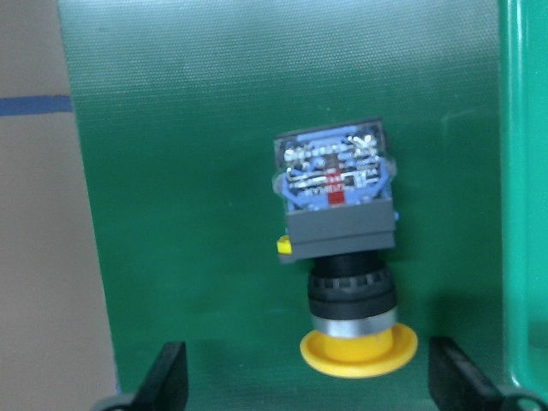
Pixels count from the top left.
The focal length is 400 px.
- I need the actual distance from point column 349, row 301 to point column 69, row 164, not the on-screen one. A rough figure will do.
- That's roughly 17 cm.
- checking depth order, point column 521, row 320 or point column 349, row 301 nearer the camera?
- The closer one is point column 349, row 301.
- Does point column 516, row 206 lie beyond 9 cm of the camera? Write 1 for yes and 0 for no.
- 1
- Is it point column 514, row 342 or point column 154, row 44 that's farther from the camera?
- Point column 514, row 342.
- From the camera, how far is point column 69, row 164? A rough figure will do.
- About 22 cm from the camera.
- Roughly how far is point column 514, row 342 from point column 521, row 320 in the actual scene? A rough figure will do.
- About 1 cm, straight-line.
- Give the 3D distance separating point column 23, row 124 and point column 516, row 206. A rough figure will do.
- Straight line: 26 cm.
